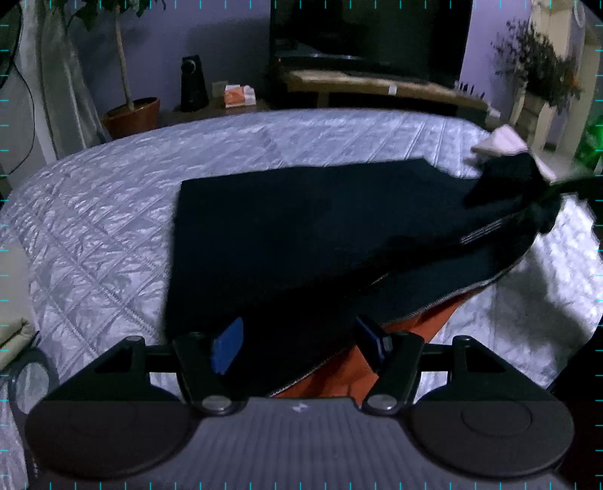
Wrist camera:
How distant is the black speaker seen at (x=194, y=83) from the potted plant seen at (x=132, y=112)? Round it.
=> about 31 centimeters
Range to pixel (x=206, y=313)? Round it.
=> about 20 centimeters
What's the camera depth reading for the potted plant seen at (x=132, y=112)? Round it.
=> about 77 centimeters
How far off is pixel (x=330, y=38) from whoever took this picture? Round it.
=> about 88 centimeters
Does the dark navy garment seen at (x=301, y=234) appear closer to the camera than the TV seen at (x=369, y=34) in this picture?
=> yep
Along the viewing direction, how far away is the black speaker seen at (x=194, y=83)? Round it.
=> about 94 centimeters
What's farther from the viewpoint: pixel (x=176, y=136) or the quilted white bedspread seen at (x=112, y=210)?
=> pixel (x=176, y=136)
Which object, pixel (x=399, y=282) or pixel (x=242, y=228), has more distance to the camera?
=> pixel (x=242, y=228)
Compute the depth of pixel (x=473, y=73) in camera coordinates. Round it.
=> about 129 centimeters
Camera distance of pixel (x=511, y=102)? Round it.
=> about 144 centimeters
